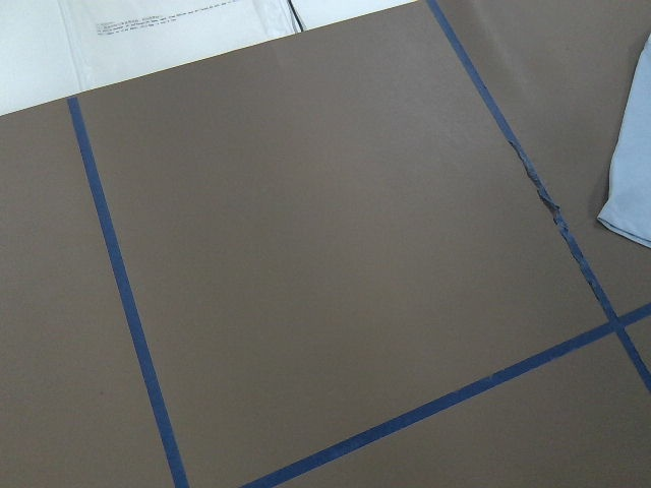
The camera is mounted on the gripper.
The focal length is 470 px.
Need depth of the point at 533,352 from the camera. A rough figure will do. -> Depth: 17 inches.
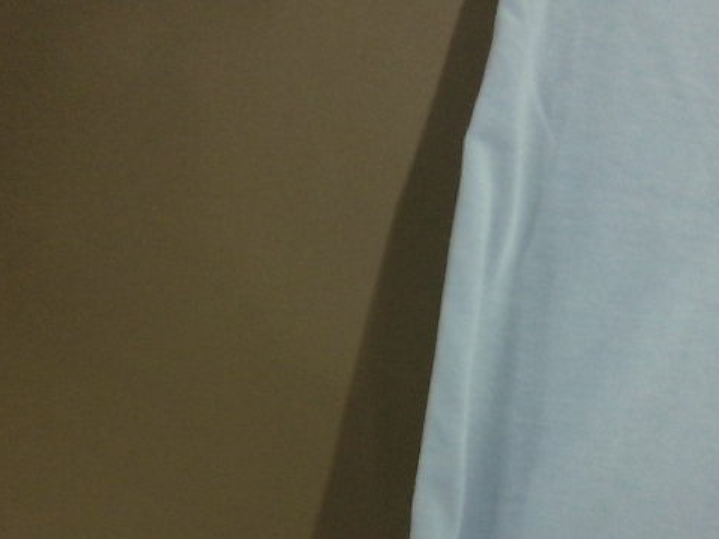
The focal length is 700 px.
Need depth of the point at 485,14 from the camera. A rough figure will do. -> Depth: 7 inches.
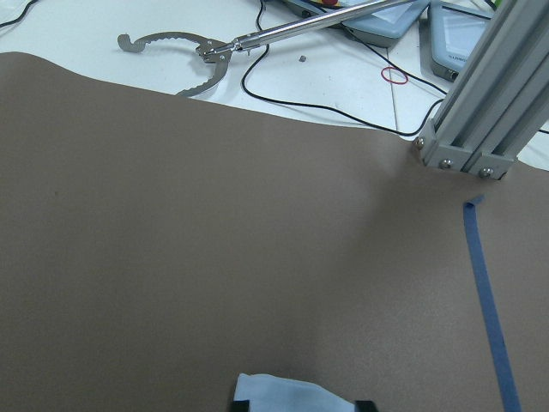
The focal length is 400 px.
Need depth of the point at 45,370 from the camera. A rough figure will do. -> Depth: 7 inches.
